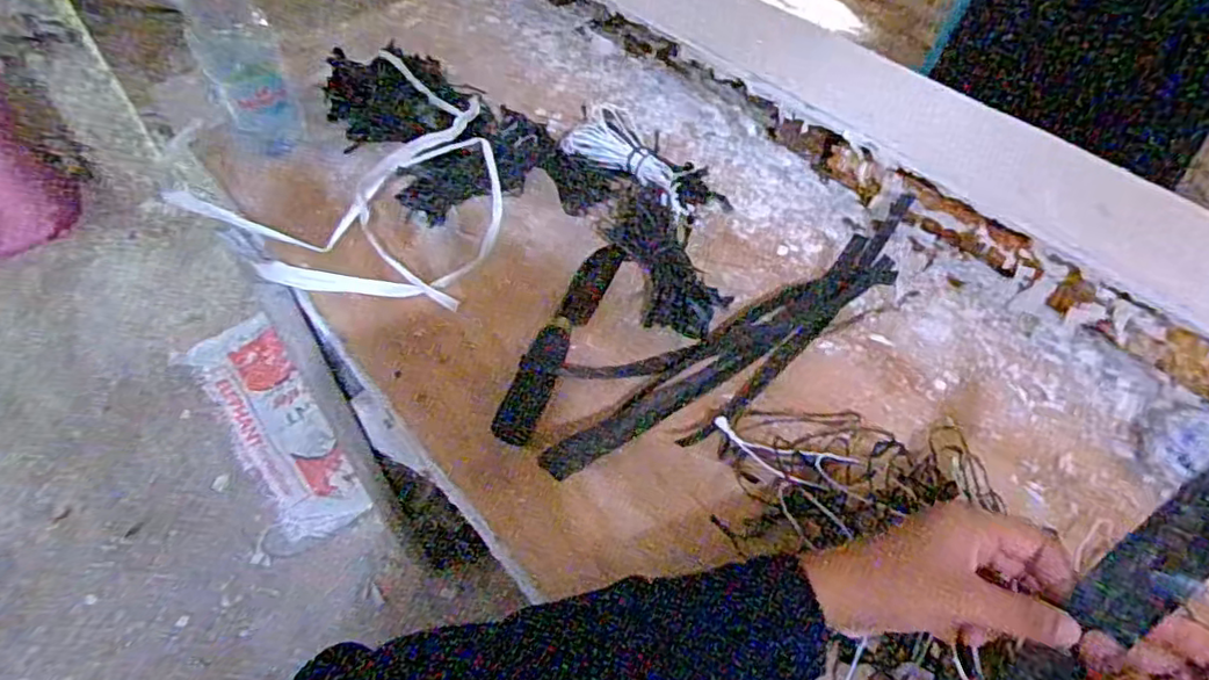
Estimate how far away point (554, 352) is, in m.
0.519
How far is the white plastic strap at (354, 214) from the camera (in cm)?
61.1
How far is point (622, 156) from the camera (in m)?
0.597
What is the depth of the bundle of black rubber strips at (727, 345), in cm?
53.0
